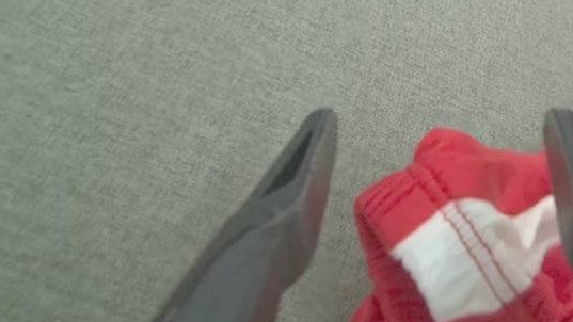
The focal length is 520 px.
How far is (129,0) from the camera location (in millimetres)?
177

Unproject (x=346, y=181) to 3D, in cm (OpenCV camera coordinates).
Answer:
(1.8, 0.6, 16.2)

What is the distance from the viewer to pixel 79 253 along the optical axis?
142mm

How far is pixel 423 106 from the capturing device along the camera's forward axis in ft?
0.603

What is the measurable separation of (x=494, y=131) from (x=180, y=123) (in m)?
0.109

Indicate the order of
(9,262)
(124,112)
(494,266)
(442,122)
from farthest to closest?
(442,122)
(124,112)
(9,262)
(494,266)

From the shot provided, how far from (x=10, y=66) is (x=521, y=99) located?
172mm

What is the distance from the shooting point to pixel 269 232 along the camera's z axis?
0.078 metres

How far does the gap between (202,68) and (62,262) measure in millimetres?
65

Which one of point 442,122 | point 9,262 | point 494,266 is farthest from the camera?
point 442,122

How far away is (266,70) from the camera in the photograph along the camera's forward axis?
0.176m

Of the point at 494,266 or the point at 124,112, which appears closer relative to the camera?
the point at 494,266

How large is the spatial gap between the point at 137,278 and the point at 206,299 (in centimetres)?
7.7

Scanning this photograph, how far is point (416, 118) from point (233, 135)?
0.063 meters

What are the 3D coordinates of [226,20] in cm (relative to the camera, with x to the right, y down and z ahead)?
(-1.9, -4.7, 18.2)

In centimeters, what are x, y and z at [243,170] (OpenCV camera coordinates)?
(-1.1, 0.2, 15.8)

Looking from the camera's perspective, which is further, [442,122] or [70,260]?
[442,122]

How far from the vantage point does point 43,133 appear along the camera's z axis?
0.153 meters

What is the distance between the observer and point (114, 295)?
13.9 centimetres

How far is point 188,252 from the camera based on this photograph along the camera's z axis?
145mm

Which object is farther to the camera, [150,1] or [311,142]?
[150,1]

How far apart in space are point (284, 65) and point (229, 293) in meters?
0.118

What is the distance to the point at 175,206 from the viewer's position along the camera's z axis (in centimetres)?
15.1
